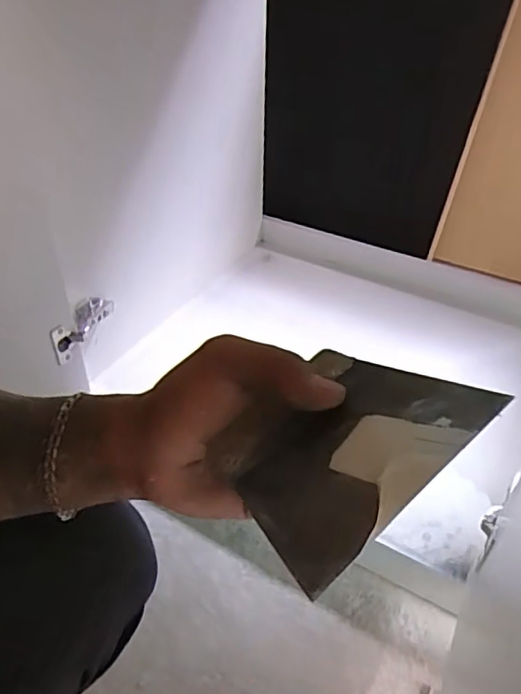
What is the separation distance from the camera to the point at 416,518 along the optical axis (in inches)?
29.30

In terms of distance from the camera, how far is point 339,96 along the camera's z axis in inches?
56.14

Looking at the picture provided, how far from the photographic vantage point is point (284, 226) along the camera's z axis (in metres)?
1.263

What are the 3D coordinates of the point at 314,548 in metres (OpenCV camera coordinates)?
(0.020, 0.077, 0.213)

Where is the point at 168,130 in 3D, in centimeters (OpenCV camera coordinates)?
(-21.5, -50.1, 137.3)

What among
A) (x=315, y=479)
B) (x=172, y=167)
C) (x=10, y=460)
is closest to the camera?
(x=315, y=479)

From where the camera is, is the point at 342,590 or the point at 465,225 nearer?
the point at 342,590

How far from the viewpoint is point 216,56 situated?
122.2 cm

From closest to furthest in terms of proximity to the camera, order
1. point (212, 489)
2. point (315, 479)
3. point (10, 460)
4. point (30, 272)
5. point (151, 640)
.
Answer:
point (315, 479), point (212, 489), point (10, 460), point (151, 640), point (30, 272)

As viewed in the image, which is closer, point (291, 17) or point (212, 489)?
point (212, 489)

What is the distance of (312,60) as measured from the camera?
138.5cm

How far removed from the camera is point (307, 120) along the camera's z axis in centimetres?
157.5

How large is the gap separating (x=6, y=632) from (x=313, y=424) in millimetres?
282

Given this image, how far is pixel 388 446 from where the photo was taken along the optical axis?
23.8cm

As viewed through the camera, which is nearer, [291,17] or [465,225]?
[291,17]

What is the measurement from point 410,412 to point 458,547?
550 mm

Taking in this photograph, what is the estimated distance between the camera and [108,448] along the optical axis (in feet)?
0.985

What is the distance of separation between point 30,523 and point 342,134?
134.6 centimetres

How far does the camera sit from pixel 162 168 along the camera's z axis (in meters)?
1.429

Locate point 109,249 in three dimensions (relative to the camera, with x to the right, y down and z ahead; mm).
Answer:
(-409, -261, 1564)

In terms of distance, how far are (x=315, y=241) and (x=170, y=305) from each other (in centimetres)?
50.1

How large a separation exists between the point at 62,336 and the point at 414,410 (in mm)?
656

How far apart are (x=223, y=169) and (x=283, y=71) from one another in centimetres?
28.8
